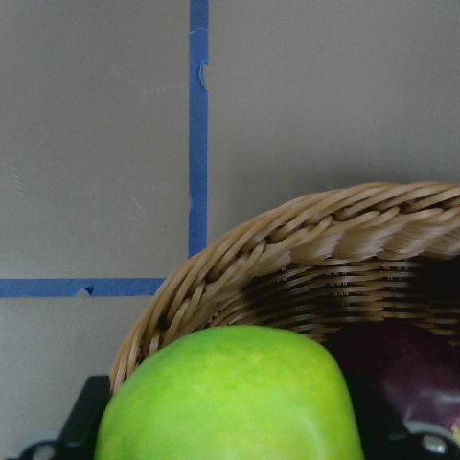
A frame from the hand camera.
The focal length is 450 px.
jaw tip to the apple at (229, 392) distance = 3.5 cm
